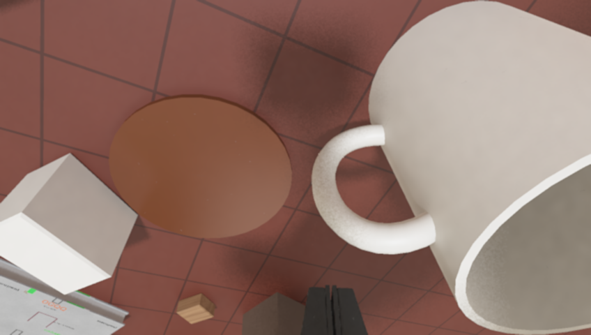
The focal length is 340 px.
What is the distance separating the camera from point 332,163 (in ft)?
0.472

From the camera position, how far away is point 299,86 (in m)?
0.170

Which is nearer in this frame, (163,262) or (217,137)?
(217,137)

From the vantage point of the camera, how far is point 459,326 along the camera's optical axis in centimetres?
33.3

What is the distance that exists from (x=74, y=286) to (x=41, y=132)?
0.273 feet

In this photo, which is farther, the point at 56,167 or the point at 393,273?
the point at 393,273

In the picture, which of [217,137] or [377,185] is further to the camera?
[377,185]

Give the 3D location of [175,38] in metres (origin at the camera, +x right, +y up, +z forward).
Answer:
(-0.054, 0.059, 0.152)

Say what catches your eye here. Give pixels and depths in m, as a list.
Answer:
- block [64,225]: 0.164 m
- mug [480,158]: 0.092 m
- coaster [201,166]: 0.191 m

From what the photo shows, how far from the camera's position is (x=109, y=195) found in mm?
198

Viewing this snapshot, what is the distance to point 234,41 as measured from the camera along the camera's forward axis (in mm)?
155

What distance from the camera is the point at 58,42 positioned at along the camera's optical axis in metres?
0.150

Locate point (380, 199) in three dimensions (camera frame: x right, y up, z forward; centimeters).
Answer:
(5.6, -2.1, 22.2)

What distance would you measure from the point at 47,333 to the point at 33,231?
0.587ft

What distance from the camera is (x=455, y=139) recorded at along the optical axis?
10.3 cm

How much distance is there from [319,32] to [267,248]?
15.3 centimetres

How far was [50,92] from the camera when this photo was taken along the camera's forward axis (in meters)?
0.163

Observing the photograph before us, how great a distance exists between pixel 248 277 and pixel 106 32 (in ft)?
0.625
